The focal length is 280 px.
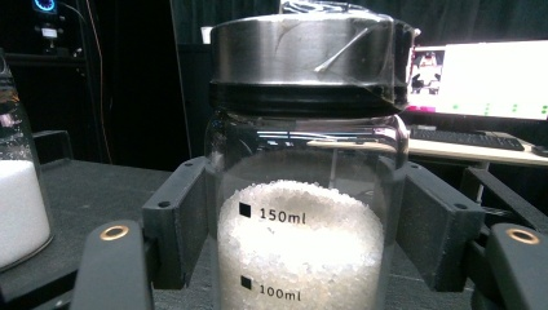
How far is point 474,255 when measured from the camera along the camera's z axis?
0.066 meters

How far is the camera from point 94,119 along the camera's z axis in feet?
4.288

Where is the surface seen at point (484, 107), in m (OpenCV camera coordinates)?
(1.099, -0.245, 1.456)

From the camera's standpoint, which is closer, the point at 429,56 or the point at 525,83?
the point at 525,83

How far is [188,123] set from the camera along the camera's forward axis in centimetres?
166.7

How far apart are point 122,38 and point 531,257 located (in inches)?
60.93

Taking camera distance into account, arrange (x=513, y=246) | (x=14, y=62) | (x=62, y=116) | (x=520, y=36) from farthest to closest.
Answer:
(x=520, y=36)
(x=62, y=116)
(x=14, y=62)
(x=513, y=246)

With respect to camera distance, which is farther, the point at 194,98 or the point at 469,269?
the point at 194,98

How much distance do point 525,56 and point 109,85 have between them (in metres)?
1.970

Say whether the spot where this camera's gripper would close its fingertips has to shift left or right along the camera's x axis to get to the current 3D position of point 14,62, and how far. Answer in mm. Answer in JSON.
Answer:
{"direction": "left", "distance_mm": 980}

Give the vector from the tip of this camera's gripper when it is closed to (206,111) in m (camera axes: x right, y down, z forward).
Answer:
(-0.399, -0.256, 1.515)

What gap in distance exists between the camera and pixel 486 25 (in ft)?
5.379

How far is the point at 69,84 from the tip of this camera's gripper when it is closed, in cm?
148.8

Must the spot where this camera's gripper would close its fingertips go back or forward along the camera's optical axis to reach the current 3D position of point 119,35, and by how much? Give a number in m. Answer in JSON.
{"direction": "forward", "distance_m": 1.169}

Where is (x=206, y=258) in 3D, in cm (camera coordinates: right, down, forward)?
(-4.1, 6.3, 17.0)

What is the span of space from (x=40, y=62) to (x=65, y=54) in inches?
4.10

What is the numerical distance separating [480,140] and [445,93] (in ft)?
1.107

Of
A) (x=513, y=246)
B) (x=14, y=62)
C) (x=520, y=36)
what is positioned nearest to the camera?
(x=513, y=246)

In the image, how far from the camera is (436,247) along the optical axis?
0.072 m

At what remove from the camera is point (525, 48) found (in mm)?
1322

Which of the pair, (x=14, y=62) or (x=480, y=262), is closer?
(x=480, y=262)

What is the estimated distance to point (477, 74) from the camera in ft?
4.763

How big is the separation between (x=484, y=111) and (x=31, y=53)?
2096 mm

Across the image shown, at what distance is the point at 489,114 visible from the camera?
1444 millimetres

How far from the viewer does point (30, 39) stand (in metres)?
1.098

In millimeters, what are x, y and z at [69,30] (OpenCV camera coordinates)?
(-878, -535, 1198)

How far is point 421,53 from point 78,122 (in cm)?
184.5
